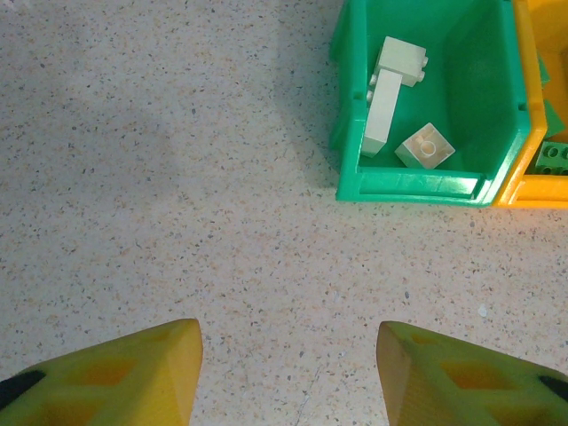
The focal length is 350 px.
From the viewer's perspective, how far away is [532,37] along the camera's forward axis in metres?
0.244

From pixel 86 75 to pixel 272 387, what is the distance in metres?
0.299

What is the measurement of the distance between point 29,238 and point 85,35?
184 mm

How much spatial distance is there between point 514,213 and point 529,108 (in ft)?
0.341

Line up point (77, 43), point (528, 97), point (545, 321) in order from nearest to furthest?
point (528, 97)
point (545, 321)
point (77, 43)

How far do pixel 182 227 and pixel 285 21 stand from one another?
215 millimetres

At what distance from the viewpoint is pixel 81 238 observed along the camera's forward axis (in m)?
0.265

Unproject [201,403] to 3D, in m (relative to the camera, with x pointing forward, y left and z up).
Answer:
(0.245, 0.059, -0.137)

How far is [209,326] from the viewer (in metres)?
0.258

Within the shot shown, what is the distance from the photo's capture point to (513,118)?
0.764 feet

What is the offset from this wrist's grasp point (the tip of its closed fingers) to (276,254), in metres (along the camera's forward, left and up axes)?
(0.181, 0.007, 0.001)

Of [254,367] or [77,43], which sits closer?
[254,367]

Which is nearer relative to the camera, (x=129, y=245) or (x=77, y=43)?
(x=129, y=245)

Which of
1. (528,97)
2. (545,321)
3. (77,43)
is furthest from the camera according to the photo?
(77,43)

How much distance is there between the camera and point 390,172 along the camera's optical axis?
24.2cm

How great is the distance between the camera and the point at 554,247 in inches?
11.53

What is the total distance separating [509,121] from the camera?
0.776 feet

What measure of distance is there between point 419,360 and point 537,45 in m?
0.380

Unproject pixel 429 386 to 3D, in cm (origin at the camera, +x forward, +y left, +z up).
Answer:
(6.1, -2.6, -3.1)

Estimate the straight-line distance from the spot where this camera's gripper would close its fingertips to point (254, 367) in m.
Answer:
0.181

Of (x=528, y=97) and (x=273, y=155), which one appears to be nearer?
(x=528, y=97)

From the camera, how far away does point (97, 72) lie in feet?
0.980

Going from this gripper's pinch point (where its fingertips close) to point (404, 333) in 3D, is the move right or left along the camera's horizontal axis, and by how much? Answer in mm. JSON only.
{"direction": "right", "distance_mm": 27}

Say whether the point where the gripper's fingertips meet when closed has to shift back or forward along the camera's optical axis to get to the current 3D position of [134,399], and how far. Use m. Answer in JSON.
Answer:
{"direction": "back", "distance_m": 0.037}

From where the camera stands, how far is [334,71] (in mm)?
317

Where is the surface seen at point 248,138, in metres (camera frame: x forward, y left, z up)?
(0.295, 0.031, 0.064)

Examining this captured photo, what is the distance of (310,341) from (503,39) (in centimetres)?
26.3
